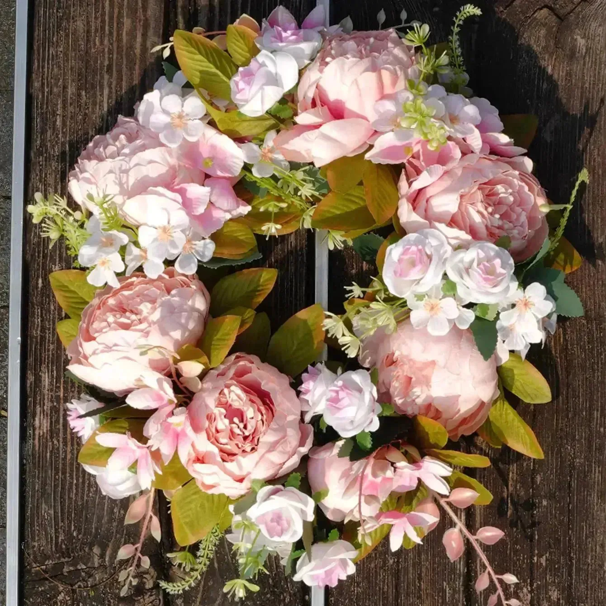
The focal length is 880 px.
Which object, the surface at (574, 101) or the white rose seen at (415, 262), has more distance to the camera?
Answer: the surface at (574, 101)
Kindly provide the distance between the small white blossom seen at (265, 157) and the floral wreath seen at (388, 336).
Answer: approx. 15.4 cm
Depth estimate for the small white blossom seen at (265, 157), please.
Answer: approx. 62.7 cm
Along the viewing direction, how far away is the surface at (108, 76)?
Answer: approx. 69.3 cm
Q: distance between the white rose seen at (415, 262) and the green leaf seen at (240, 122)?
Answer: approx. 16.8 cm
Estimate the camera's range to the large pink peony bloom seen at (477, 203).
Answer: approx. 58.6 cm
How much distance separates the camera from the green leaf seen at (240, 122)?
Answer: approx. 62.2 cm
